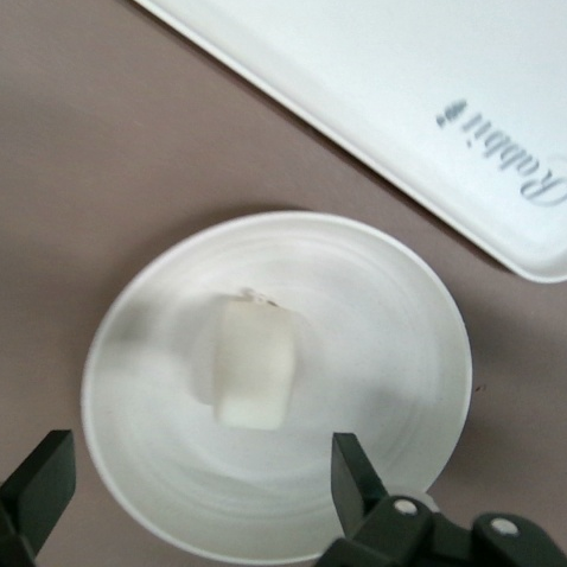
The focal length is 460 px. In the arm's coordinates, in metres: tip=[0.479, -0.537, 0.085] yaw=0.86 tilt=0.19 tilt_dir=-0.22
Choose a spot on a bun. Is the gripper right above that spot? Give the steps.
Bun: pixel (254, 375)
Going straight down, the gripper lands at: (197, 361)
Error right in the picture ≈ 0.028 m
Error up in the picture ≈ 0.001 m
Picture right, in the arm's axes = (cos(yaw), sin(yaw)) = (cos(0.86), sin(0.86)) = (0.652, 0.758)
Picture up, in the arm's axes = (-sin(yaw), cos(yaw)) = (-0.758, 0.652)
Move = error right × picture right + error up × picture up = 0.028 × (0.652, 0.758) + 0.001 × (-0.758, 0.652) = (0.017, 0.022) m
Target = tip + move = (0.479, -0.537) + (0.017, 0.022) = (0.496, -0.515) m
Distance to move = √(0.017² + 0.022²) = 0.028 m
Lined up (within 0.02 m)? 0.028 ≥ 0.02, so no
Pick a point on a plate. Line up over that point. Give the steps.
Plate: pixel (382, 355)
Going straight down, the gripper lands at: (197, 361)
Error right in the picture ≈ 0.103 m
Error up in the picture ≈ -0.002 m
Picture right, in the arm's axes = (cos(yaw), sin(yaw)) = (cos(0.86), sin(0.86)) = (0.652, 0.758)
Picture up, in the arm's axes = (-sin(yaw), cos(yaw)) = (-0.758, 0.652)
Move = error right × picture right + error up × picture up = 0.103 × (0.652, 0.758) + (-0.002) × (-0.758, 0.652) = (0.069, 0.077) m
Target = tip + move = (0.479, -0.537) + (0.069, 0.077) = (0.548, -0.460) m
Distance to move = √(0.069² + 0.077²) = 0.103 m
Lined up to begin with (within 0.02 m)? 0.103 ≥ 0.02, so no
